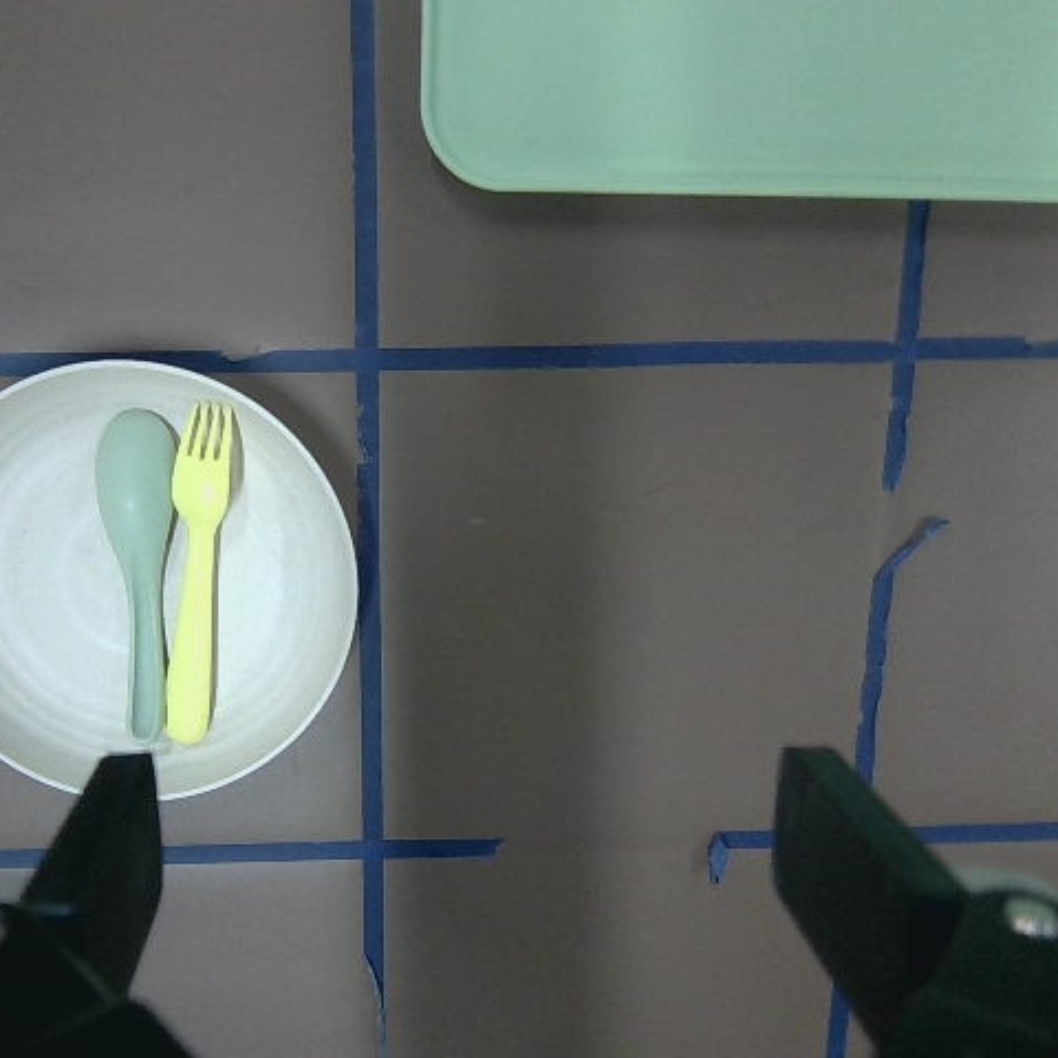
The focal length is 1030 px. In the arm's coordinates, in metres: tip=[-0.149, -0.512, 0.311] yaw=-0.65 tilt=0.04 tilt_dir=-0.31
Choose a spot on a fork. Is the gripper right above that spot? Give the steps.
Fork: at (203, 450)
Where the gripper would land: (403, 479)
Gap right in the image ≈ -0.086 m
Gap up in the image ≈ 0.017 m
Image right, in the arm's axes = (cos(yaw), sin(yaw)) = (cos(-0.65), sin(-0.65)) = (0.796, -0.605)
Image up, in the arm's axes = (-sin(yaw), cos(yaw)) = (0.605, 0.796)
Move = gap right × image right + gap up × image up = -0.086 × (0.796, -0.605) + 0.017 × (0.605, 0.796) = (-0.058, 0.066) m
New position = tip + move = (-0.149, -0.512) + (-0.058, 0.066) = (-0.207, -0.446) m
Length of the move = √((-0.058)² + 0.066²) = 0.088 m
Lined up (within 0.02 m)? 0.088 ≥ 0.02, so no
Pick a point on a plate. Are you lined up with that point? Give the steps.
Plate: at (7, 567)
Where the gripper would land: (403, 479)
Gap right in the image ≈ -0.180 m
Gap up in the image ≈ -0.035 m
Image right, in the arm's axes = (cos(yaw), sin(yaw)) = (cos(-0.65), sin(-0.65)) = (0.796, -0.605)
Image up, in the arm's axes = (-sin(yaw), cos(yaw)) = (0.605, 0.796)
Move = gap right × image right + gap up × image up = -0.180 × (0.796, -0.605) + (-0.035) × (0.605, 0.796) = (-0.164, 0.081) m
New position = tip + move = (-0.149, -0.512) + (-0.164, 0.081) = (-0.313, -0.431) m
Length of the move = √((-0.164)² + 0.081²) = 0.183 m
Lined up (within 0.02 m)? 0.183 ≥ 0.02, so no
